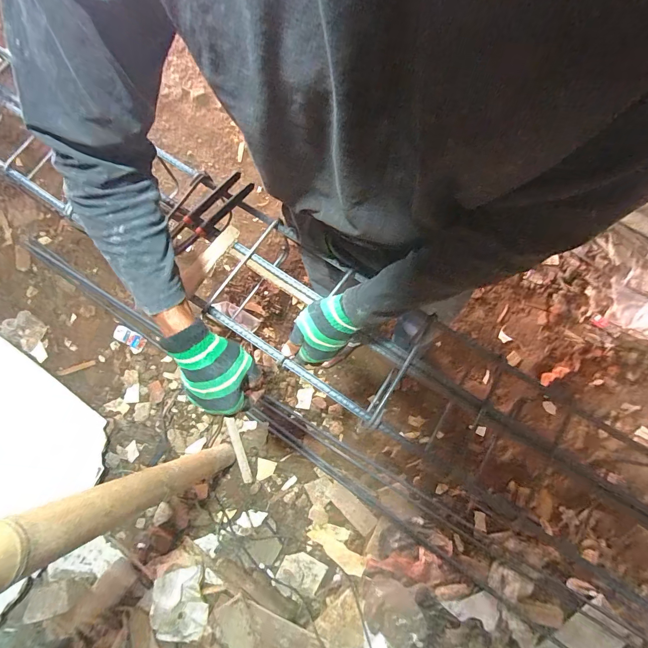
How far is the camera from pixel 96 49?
24.5 centimetres

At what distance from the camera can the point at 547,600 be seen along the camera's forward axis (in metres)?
1.179

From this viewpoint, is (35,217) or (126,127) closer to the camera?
(126,127)

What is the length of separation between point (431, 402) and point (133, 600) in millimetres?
1238

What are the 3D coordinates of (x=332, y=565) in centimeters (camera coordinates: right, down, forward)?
(2.4, 83.4, 118.2)

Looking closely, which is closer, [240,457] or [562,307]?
[240,457]

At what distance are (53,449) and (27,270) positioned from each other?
87.6 centimetres

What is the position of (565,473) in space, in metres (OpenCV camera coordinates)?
(0.860, 0.539, 1.275)

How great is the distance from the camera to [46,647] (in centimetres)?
112.9

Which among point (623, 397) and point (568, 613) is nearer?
point (568, 613)

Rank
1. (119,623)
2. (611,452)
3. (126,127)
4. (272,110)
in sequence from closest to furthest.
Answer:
(272,110) < (126,127) < (119,623) < (611,452)

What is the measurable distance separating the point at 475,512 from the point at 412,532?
0.240 m

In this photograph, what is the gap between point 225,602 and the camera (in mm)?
1111

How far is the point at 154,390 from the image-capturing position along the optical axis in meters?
1.256

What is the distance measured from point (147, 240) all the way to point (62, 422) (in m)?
1.816

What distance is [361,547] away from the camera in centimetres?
118.2

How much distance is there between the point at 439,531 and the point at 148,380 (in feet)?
3.859

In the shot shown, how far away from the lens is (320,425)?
1.262 metres

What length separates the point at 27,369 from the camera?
1.611m

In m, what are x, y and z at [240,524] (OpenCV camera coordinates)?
(-0.300, 0.712, 1.198)

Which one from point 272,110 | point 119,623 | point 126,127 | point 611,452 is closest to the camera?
point 272,110

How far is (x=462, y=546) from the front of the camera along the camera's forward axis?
3.950 feet

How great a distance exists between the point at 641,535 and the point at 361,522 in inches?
37.48
